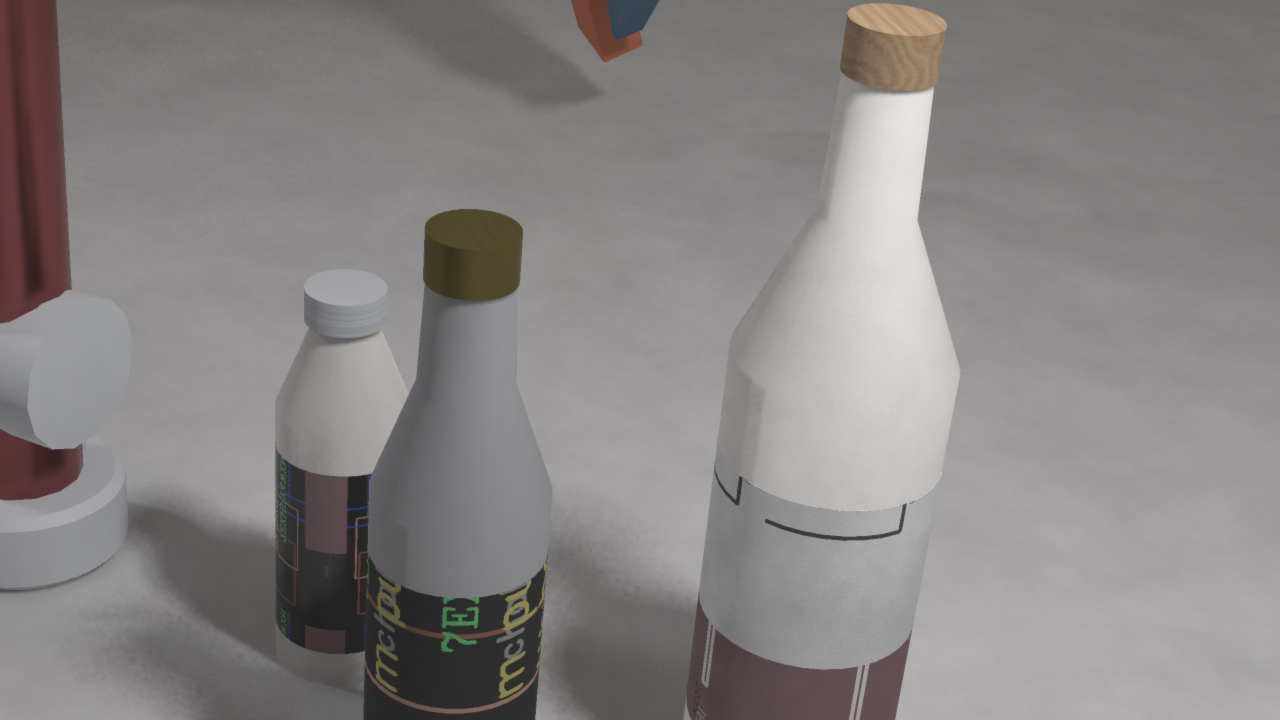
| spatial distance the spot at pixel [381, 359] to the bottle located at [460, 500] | 12 cm |
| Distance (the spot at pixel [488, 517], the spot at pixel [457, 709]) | 7 cm |
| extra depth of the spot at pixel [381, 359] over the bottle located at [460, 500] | 10 cm |
